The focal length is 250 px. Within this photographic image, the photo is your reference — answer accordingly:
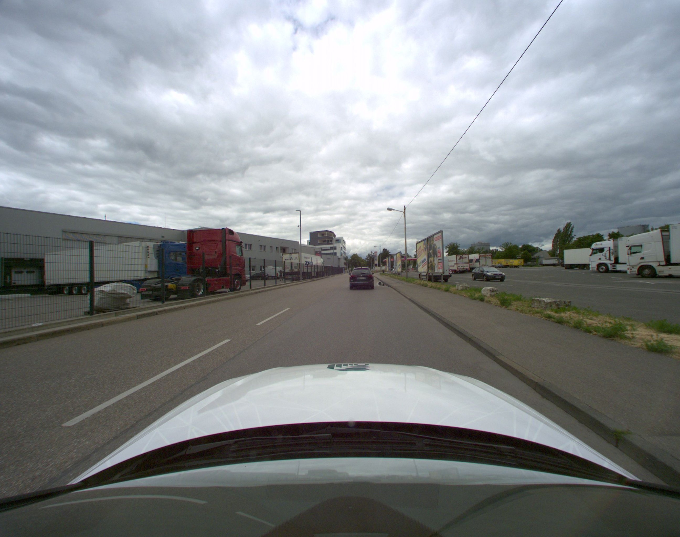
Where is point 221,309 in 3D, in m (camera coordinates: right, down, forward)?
(-4.77, 1.63, 9.86)

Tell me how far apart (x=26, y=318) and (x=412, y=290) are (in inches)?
637

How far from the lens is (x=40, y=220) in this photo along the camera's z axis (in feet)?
104

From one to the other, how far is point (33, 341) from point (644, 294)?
67.8 feet

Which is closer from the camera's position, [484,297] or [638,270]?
[484,297]

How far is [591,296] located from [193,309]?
16.3 meters

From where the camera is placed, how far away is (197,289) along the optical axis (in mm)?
12680

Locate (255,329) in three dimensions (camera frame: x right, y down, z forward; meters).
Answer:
(-2.30, 1.59, 6.56)

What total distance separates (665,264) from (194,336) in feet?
108

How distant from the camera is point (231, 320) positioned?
761cm

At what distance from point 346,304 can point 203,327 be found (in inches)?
217

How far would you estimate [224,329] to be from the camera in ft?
21.5

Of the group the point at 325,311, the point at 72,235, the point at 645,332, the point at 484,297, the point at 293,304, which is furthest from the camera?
the point at 72,235

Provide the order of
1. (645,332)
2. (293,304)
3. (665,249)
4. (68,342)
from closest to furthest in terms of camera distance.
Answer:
(645,332), (68,342), (293,304), (665,249)

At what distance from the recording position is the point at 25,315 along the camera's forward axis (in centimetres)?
889

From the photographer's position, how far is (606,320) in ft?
17.4

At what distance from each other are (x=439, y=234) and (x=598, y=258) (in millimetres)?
28929

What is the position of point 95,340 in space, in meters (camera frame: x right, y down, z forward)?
(-5.38, 1.57, 5.48)

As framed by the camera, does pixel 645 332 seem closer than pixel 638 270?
Yes

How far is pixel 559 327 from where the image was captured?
5.24 m

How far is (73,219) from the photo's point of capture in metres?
34.4

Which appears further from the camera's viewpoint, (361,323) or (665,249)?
(665,249)

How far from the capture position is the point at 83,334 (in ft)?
19.8
